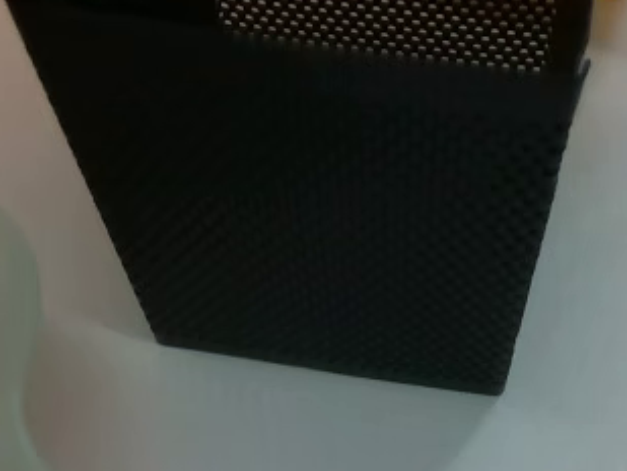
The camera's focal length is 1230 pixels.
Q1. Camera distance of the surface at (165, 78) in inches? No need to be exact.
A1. Roughly 7in

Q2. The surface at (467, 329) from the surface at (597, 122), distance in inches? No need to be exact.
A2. Roughly 3in

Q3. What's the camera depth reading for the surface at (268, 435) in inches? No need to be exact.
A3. Roughly 10in

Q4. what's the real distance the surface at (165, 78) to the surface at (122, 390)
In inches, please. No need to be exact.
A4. Roughly 4in

